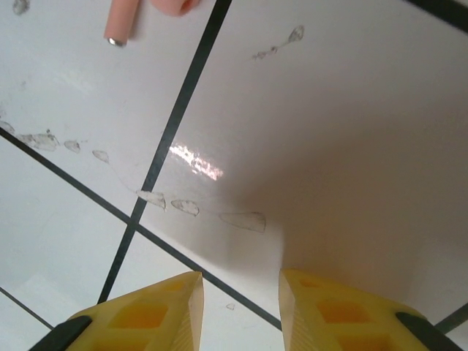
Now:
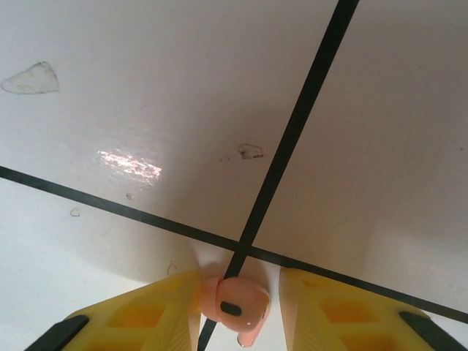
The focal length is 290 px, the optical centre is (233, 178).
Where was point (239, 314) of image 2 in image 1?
out of view
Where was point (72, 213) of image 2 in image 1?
[227, 306]
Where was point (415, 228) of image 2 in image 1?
out of view
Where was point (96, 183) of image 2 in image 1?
[259, 295]
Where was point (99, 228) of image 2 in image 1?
[245, 323]
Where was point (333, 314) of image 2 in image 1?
on the gripper
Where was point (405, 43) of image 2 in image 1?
out of view
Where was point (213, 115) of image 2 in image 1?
[383, 289]
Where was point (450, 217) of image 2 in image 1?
out of view
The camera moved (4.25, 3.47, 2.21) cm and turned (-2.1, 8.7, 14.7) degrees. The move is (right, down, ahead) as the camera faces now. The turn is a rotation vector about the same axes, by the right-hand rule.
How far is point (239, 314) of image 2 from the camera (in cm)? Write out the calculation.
In image 1: out of view, so can't triangulate
Depth by eye ~ 8.8 cm
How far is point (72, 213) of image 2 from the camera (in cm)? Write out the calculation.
In image 1: (227, 306)
Lens distortion: small
Without the rotation = (227, 306) rotated by (2.1, -8.7, -14.7) degrees = (215, 297)
Parallax in x = 215 - 72 = 143 px
Pixels from centre = 215 - 233 = -18 px
Depth = (focal length * move right - pixels from centre * move ahead) / parallax = (290 * 4.25 - (-18) * 2.21) / 143 = (1232.5 - (-39.78)) / 143 = 1272.28 / 143 = 8.9 cm
